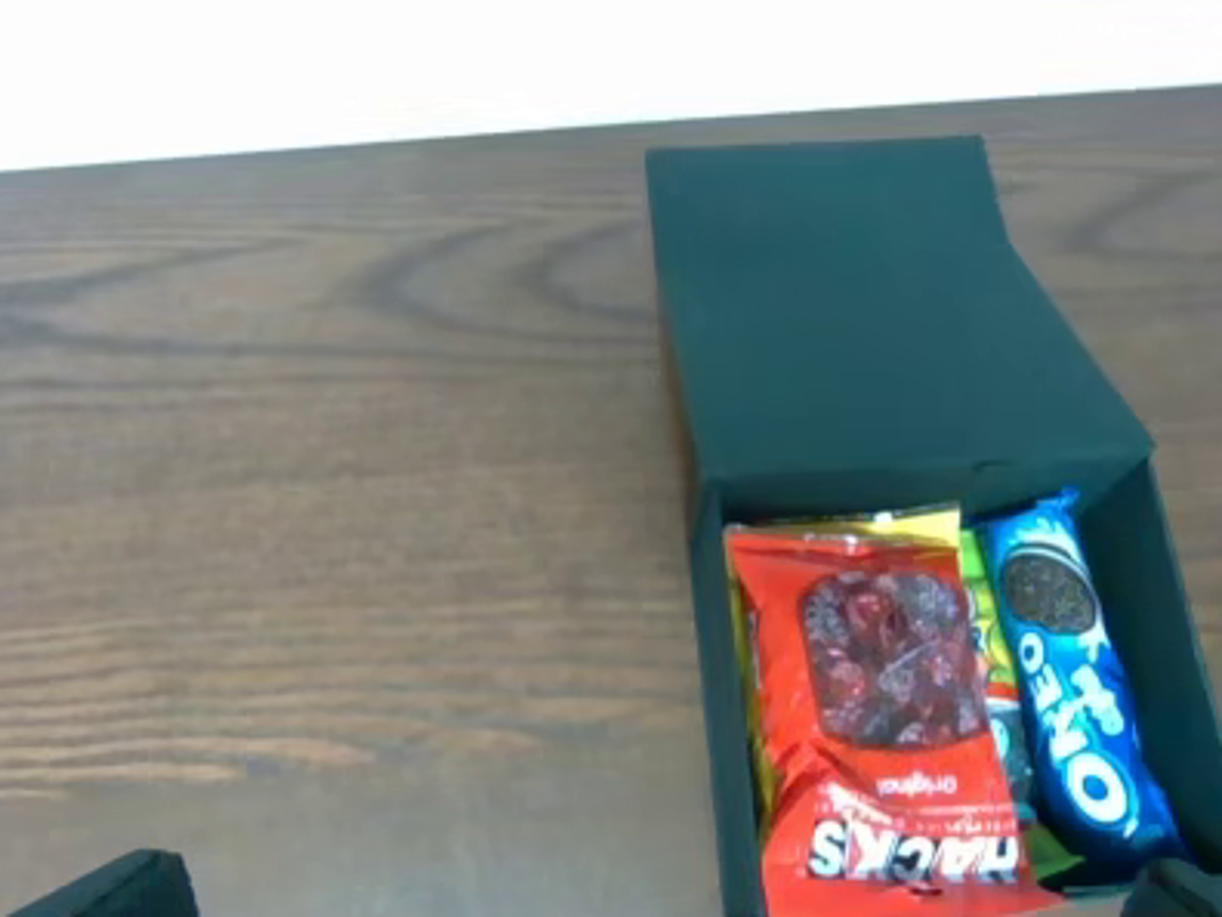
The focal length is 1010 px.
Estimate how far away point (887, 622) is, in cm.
40.6
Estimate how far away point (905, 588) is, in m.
0.41
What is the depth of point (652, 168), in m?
0.58
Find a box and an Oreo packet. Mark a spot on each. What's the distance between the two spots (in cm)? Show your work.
Box: pixel (893, 384), depth ≈ 46.2 cm
Oreo packet: pixel (1106, 810), depth ≈ 42.3 cm
Offset across the image ≈ 20.3 cm
Depth offset = 46.2 - 42.3 = 3.9 cm
Total distance = √(offset across the image² + depth offset²) = √(20.3² + 3.9²) = 20.7 cm
